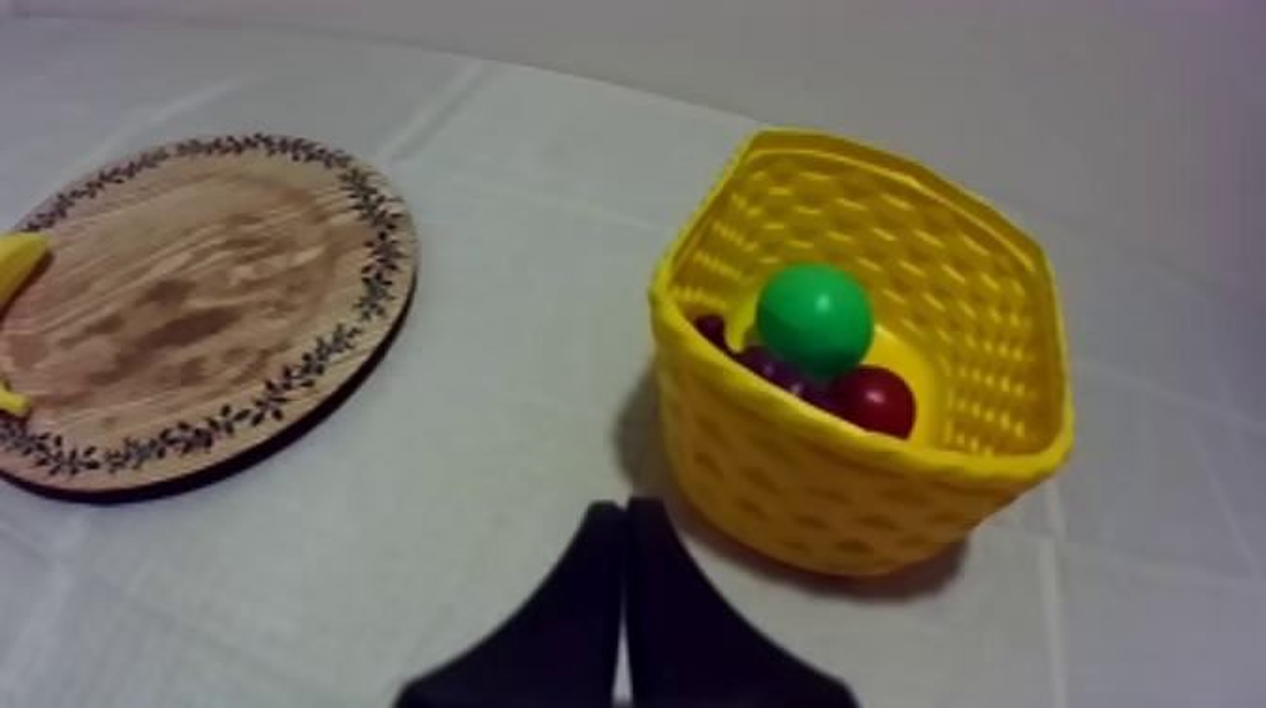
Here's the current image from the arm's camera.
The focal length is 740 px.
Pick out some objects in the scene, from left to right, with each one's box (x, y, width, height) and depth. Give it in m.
round wooden board: [0, 134, 414, 361]; 0.345 m
yellow woven basket: [650, 130, 424, 444]; 0.392 m
dark red fruit: [693, 314, 38, 38]; 0.343 m
purple grape bunch: [693, 314, 138, 96]; 0.335 m
green ball: [755, 266, 119, 114]; 0.357 m
dark red fruit: [827, 365, 89, 74]; 0.338 m

